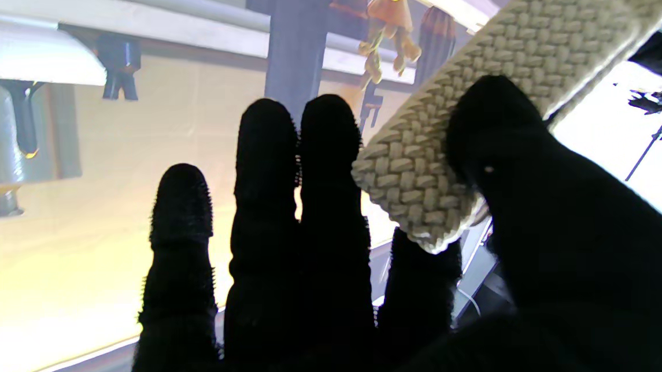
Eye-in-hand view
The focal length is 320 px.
**Question:** the depth at the spot at pixel <224, 177>?
Options: 9.2 centimetres | 19.0 centimetres | 39.2 centimetres
**Answer:** 39.2 centimetres

**Question:** Which has more distance from the camera: the spot at pixel <448, 289> or the spot at pixel <31, 230>?
Options: the spot at pixel <31, 230> | the spot at pixel <448, 289>
**Answer:** the spot at pixel <31, 230>

**Question:** Please tell me the depth of the spot at pixel <215, 103> as seen from the camera.
Options: 35.3 centimetres | 17.4 centimetres | 145.2 centimetres | 71.6 centimetres
**Answer:** 35.3 centimetres

**Question:** The spot at pixel <73, 141> farther than the spot at pixel <7, 112> by?
Options: 3.6 centimetres | 7.4 centimetres
**Answer:** 3.6 centimetres

**Question:** the depth at the spot at pixel <71, 343>?
Options: 33.9 centimetres | 16.0 centimetres
**Answer:** 33.9 centimetres

